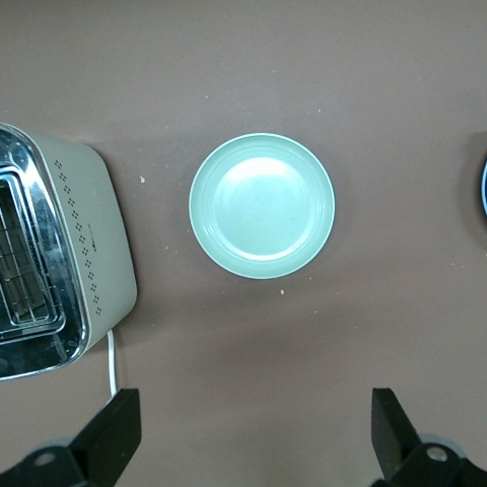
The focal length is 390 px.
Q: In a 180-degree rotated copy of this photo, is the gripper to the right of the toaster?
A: no
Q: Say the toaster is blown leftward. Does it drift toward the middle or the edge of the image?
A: the edge
